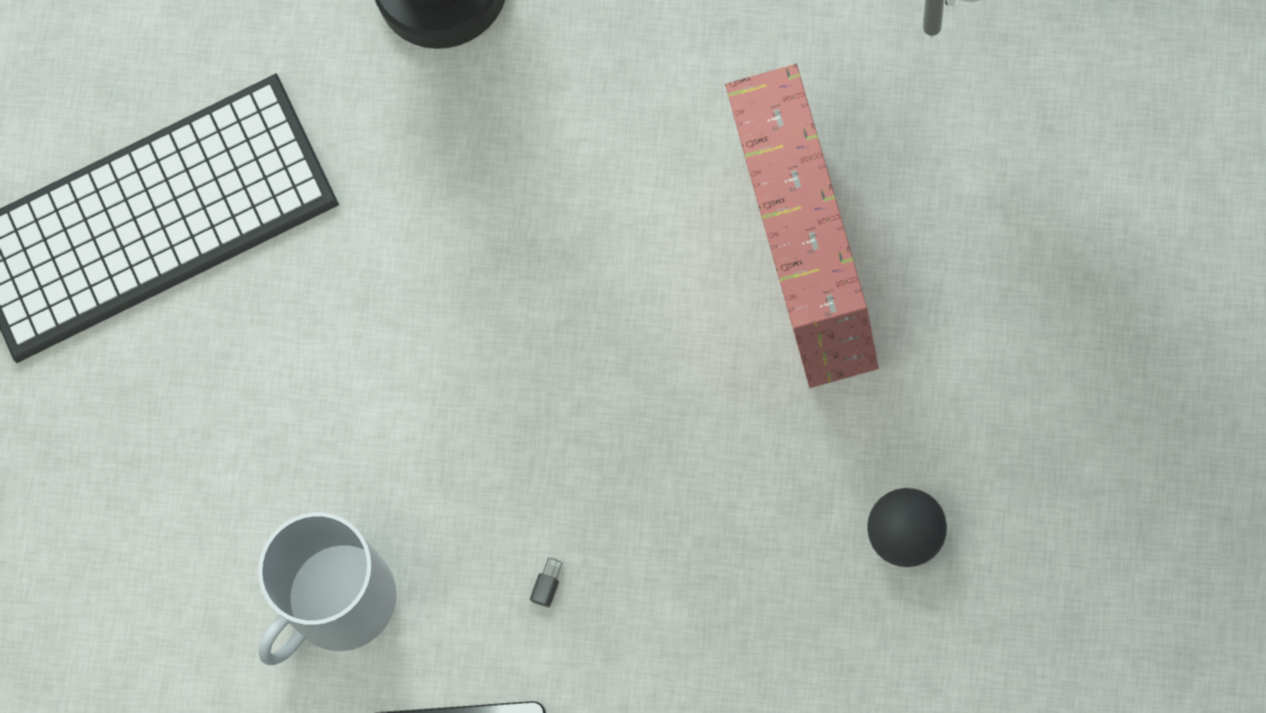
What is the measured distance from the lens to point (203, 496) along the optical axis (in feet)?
8.96

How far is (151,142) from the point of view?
9.224 ft

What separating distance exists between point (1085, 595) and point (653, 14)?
0.61m

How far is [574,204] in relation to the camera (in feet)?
9.06

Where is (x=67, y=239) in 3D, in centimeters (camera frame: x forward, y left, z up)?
(279.4, 47.6, 9.8)

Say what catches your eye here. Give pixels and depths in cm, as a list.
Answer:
- keyboard (155, 215): 278.9 cm
- ball (907, 527): 258.6 cm

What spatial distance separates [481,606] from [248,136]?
454 millimetres

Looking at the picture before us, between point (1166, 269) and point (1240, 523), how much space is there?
21.8cm

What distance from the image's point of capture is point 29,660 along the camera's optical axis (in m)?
2.71

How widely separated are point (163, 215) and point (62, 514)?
10.38 inches

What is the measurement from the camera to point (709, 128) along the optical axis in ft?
9.08

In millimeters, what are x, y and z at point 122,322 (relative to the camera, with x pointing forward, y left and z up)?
(2783, 428, 28)

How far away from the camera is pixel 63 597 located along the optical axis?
2721 millimetres

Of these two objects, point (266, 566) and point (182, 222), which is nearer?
point (266, 566)

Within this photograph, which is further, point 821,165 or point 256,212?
point 256,212

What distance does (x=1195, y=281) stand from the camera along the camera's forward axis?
8.785 ft

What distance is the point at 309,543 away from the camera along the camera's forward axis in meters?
2.67
